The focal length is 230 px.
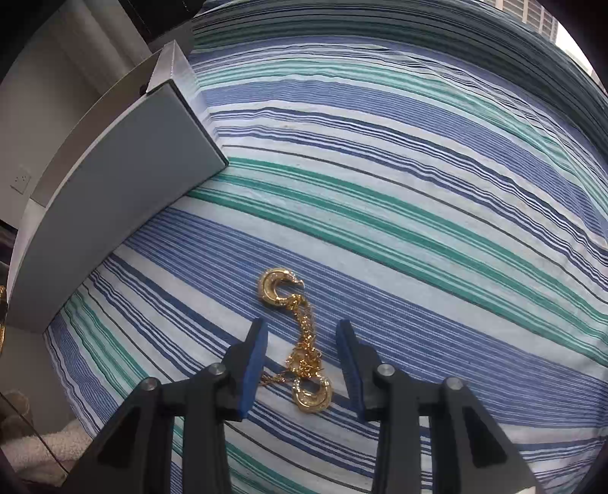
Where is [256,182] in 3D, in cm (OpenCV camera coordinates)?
(-3.4, -6.2, 17.2)

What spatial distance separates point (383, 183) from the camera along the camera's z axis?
0.150m

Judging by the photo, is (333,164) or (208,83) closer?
(333,164)

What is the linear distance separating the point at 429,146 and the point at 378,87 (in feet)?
0.329

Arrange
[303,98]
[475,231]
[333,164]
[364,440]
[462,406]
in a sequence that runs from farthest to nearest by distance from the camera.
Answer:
[303,98] > [333,164] > [475,231] > [364,440] > [462,406]

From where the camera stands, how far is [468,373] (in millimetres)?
101

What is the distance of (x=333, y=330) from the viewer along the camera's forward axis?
128 mm

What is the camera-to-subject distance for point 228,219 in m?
0.167

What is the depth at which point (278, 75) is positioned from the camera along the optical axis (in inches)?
9.04

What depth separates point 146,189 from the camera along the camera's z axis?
162 millimetres

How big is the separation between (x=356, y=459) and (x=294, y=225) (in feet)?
0.513

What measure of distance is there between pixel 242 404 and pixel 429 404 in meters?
0.066

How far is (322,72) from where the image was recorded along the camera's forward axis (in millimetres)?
214

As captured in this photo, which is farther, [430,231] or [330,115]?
[330,115]

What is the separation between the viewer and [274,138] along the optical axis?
18.5cm

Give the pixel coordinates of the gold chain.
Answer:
(300,342)

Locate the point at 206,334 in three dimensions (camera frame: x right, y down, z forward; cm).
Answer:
(-6.3, 4.9, 14.3)

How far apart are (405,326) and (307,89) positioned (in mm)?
245
